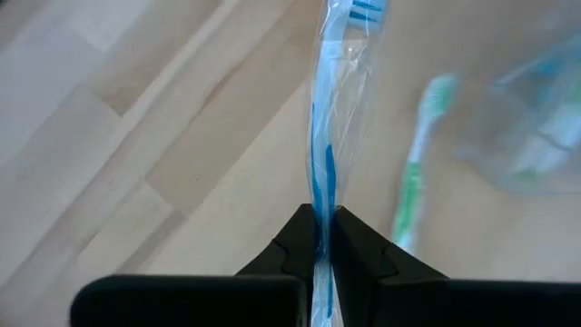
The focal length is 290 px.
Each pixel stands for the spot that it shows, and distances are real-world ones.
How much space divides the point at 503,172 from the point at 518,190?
0.017 meters

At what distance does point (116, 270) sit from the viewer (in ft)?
0.726

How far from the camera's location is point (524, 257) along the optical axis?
8.37 inches

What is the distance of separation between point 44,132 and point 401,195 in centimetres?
28.5

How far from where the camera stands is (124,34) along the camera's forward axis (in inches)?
9.40

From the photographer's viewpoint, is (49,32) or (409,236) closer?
(409,236)

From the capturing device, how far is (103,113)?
0.765 feet

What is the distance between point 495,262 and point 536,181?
68 mm

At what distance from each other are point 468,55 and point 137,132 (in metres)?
0.267

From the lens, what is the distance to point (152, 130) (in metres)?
0.230

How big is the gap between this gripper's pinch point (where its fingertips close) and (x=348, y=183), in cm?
11.7

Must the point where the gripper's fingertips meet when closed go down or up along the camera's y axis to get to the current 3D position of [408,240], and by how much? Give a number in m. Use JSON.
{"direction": "down", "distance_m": 0.035}

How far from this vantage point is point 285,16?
236 millimetres

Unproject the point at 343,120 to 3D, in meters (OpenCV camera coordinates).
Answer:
(0.039, -0.035, 0.227)

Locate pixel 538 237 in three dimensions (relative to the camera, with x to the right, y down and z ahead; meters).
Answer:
(0.180, 0.052, 0.213)

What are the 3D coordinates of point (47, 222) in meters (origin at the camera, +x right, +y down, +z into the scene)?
(-0.191, 0.044, 0.226)

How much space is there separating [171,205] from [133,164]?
0.044m

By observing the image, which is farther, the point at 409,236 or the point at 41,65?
the point at 41,65

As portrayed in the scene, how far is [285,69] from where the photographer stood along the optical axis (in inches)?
9.11

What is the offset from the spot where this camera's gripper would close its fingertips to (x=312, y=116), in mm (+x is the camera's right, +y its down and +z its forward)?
(5, -57, 118)

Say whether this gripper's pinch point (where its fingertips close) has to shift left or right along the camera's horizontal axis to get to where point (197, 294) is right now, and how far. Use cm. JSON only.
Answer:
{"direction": "left", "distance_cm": 2.2}

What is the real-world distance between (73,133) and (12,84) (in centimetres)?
6.8

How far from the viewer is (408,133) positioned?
22.3 cm

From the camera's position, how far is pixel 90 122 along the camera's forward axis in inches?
9.16
